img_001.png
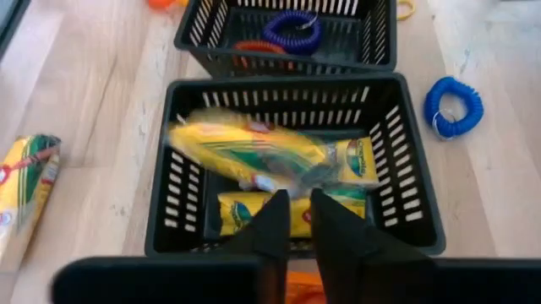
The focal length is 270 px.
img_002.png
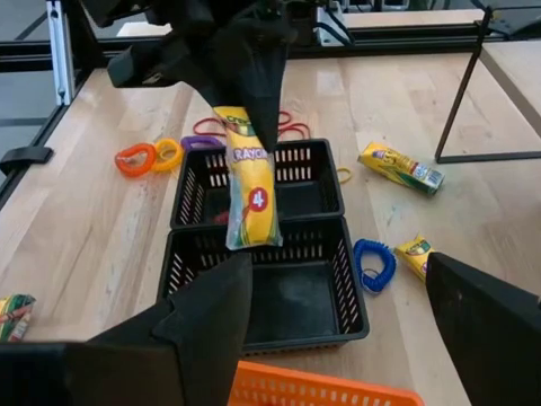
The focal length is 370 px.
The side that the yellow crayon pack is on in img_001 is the left.
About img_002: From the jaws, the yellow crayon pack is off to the right as seen in the photo.
